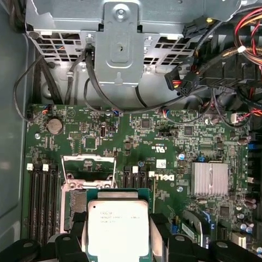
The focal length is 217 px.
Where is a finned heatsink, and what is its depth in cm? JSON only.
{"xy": [210, 179], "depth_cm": 28.2}
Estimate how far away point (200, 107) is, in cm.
28.9
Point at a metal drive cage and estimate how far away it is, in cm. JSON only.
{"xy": [116, 37], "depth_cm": 21.6}
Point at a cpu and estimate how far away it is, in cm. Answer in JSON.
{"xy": [118, 227], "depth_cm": 14.0}
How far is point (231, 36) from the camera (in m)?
0.21
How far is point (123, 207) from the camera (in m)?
0.14
